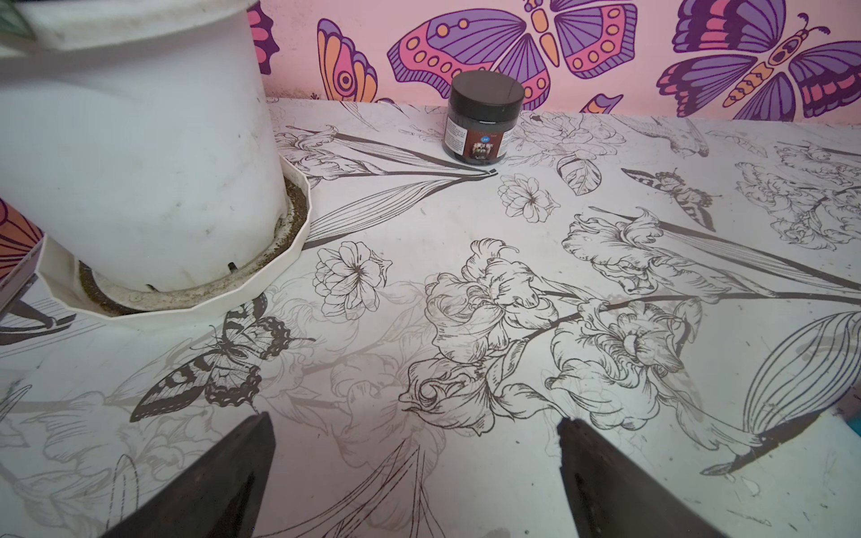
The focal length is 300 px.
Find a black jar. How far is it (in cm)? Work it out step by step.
Pixel: (485, 99)
Endpoints: (448, 111), (515, 124)
Apparent size = sqrt((515 - 448)^2 + (124 - 111)^2) = 68 px
Real size: about 6.2 cm
Distance from the camera = focal length * real size / apparent size = 300 * 6.2 / 68 = 27.4 cm
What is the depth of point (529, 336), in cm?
19.2
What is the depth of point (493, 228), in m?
0.251
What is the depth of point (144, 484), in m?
0.134
